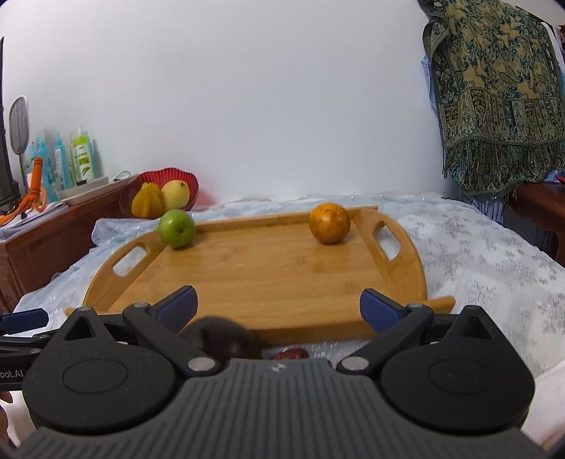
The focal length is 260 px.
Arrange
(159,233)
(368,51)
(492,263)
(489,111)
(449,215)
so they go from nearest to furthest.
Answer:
(492,263)
(159,233)
(449,215)
(489,111)
(368,51)

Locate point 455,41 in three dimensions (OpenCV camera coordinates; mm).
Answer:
(493, -516, 475)

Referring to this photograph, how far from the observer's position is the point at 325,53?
1.980 feet

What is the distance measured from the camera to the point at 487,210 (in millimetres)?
533

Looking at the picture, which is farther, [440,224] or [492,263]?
[440,224]

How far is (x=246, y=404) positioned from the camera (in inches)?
1.71

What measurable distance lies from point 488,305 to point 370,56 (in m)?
0.683

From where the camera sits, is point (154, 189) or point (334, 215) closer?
point (334, 215)

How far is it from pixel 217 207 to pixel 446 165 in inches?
24.44

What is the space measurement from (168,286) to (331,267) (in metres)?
0.190

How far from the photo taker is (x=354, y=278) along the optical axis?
0.258 m

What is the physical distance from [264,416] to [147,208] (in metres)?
0.598

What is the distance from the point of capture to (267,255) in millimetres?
330

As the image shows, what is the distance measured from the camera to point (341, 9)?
54.4cm

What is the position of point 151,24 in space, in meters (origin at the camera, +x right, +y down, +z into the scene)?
(-0.419, -0.659, 0.593)

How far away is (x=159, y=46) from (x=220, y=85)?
27.0 cm

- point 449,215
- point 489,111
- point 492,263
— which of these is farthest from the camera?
point 489,111

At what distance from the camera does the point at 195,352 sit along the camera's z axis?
0.061 meters

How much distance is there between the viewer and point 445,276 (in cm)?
23.9

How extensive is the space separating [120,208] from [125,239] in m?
0.142

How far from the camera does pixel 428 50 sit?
0.533m

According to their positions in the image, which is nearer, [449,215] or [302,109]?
[449,215]

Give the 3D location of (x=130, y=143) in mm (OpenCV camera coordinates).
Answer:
(-495, -272, 743)
